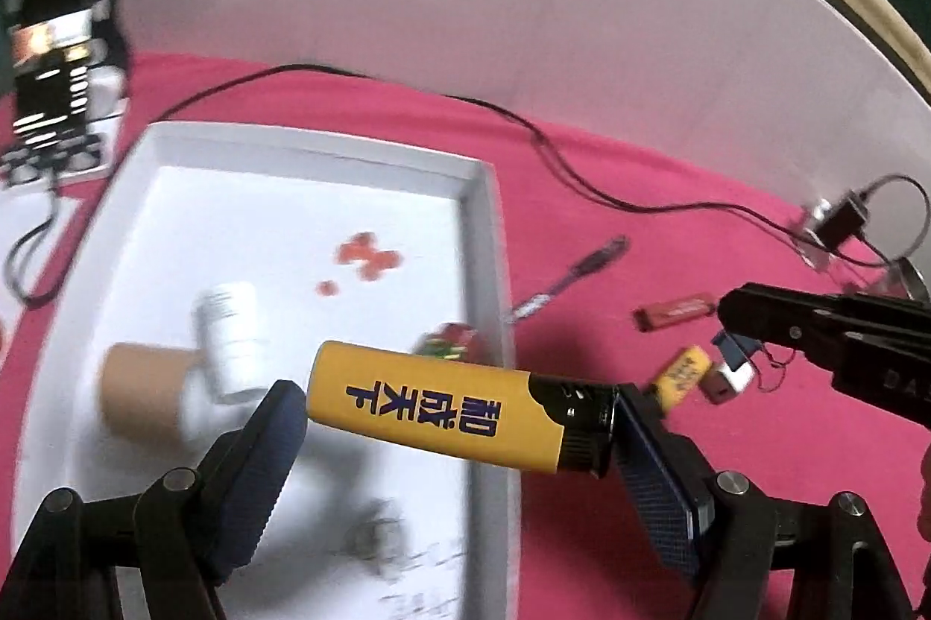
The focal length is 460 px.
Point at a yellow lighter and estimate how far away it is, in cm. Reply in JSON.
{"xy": [506, 418], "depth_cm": 10.3}
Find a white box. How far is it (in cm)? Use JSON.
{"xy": [204, 206], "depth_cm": 28.8}
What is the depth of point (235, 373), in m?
0.207
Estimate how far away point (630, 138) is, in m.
0.439
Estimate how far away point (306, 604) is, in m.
0.181
